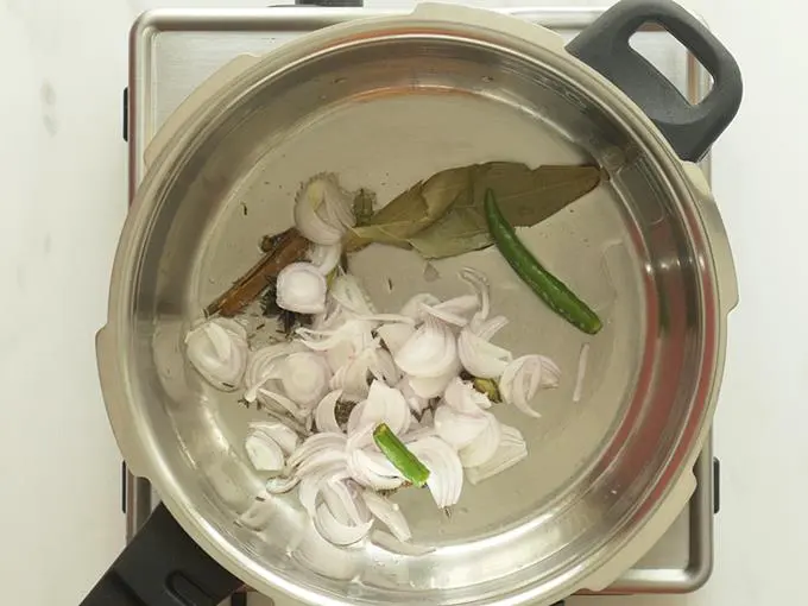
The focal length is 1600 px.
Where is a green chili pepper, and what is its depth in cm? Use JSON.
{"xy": [537, 272], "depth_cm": 64.6}
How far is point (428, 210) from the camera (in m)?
0.644
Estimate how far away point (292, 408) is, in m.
0.648
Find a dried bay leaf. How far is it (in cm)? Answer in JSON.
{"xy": [461, 204], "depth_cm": 64.9}
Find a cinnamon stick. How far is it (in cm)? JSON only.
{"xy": [260, 275], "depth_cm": 65.1}
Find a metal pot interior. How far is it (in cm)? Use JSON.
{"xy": [387, 153], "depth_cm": 65.3}
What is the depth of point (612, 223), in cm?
65.8
